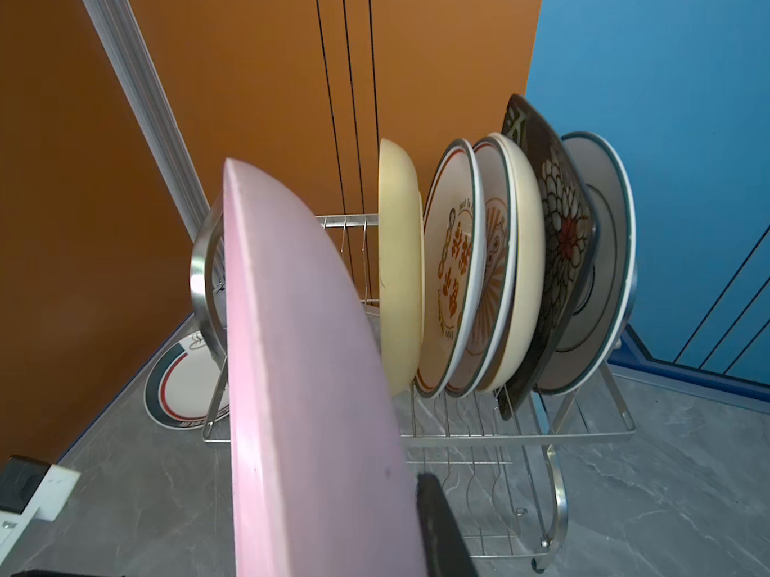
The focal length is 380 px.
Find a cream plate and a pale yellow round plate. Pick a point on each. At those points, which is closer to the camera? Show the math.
Cream plate: at (455, 188), depth ≈ 34.5 cm
Pale yellow round plate: at (399, 188), depth ≈ 24.2 cm
Depths: 24.2 < 34.5
Answer: pale yellow round plate
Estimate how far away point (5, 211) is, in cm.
51.1
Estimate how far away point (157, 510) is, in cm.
53.7
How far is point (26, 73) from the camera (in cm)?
50.8
